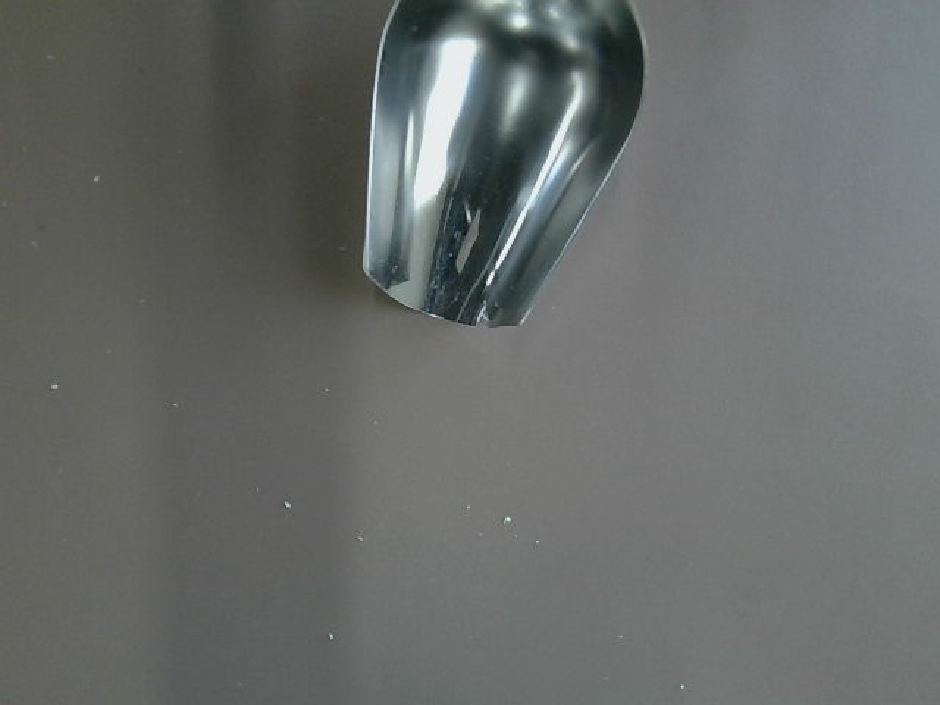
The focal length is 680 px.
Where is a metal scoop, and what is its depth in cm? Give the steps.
Position in the image: (501, 163)
Opposite edges: (368, 153), (615, 166)
Size in pixels = sqrt((615 - 368)^2 + (166 - 153)^2) = 247 px
Real size ≈ 9.4 cm
Depth = focal length * real size / size in pixels = 680 * 9.4 / 247 = 25.9 cm
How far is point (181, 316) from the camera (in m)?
0.303
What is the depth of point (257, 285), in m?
0.300
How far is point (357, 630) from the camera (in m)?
0.328
